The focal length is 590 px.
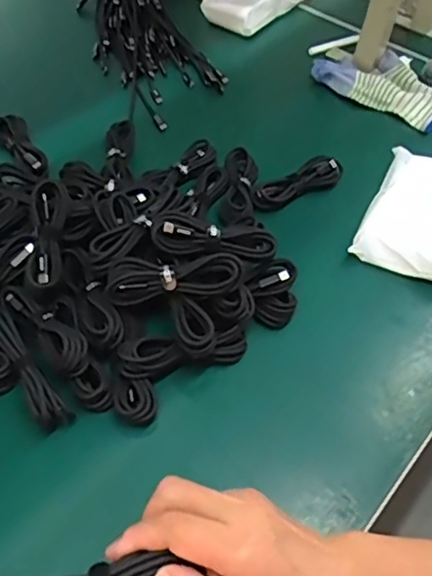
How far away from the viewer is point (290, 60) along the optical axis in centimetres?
82.4

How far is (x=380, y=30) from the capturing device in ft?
2.582

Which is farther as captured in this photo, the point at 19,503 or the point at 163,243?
the point at 163,243

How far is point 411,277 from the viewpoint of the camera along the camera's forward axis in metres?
0.571

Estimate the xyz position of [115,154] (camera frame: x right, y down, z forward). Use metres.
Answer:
(-0.107, -0.143, 0.626)

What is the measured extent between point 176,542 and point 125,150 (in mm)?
458

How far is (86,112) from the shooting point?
71.1 cm

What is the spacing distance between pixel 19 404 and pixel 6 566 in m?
0.116

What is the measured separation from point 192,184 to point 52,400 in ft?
0.959

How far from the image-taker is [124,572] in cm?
31.3

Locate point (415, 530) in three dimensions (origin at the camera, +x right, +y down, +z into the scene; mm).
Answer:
(432, 527, 1273)

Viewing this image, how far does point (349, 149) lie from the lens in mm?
687

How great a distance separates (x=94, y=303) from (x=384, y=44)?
0.573m

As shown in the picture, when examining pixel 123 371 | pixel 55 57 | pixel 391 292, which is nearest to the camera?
pixel 123 371

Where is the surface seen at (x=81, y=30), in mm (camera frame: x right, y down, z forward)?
(-188, -361, 823)

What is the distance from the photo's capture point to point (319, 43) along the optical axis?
33.41 inches

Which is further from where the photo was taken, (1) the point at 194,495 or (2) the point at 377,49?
(2) the point at 377,49

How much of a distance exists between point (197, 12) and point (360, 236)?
48.4 cm

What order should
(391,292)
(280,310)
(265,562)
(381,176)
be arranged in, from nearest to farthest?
(265,562) < (280,310) < (391,292) < (381,176)

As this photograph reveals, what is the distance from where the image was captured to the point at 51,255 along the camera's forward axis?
0.490 metres

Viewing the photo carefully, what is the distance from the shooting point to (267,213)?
0.606 metres

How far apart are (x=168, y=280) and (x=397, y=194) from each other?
289 millimetres

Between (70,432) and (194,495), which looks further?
(70,432)
